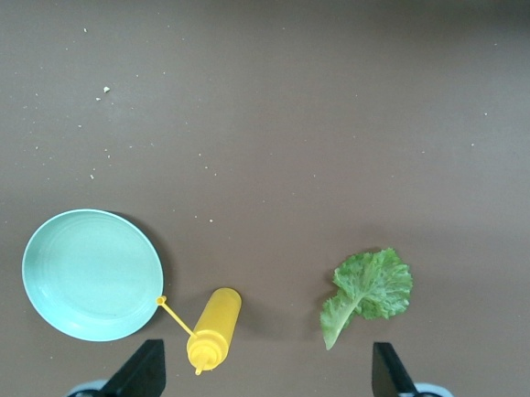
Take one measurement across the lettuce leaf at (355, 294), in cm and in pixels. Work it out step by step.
True size ≈ 14.5 cm
Edge pixels: (321, 312), (408, 268)
Apparent size = √((408 - 321)² + (312 - 268)²) = 97 px
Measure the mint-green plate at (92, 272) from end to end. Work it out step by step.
True size ≈ 19.7 cm
Edge pixels: (22, 275), (162, 275)
Apparent size = 162 - 22 = 140 px
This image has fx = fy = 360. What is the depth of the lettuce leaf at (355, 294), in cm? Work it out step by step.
Depth = focal length · true size / apparent size = 360 · 14.5 / 97 = 53.8 cm
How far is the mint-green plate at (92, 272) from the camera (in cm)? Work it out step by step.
Depth = focal length · true size / apparent size = 360 · 19.7 / 140 = 50.7 cm
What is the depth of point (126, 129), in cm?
49.0
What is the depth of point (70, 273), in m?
0.520
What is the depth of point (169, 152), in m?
0.497
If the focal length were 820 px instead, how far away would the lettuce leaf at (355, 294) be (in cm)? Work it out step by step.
Depth = focal length · true size / apparent size = 820 · 14.5 / 97 = 122.6 cm
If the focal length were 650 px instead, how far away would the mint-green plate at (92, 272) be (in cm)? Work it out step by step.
Depth = focal length · true size / apparent size = 650 · 19.7 / 140 = 91.5 cm
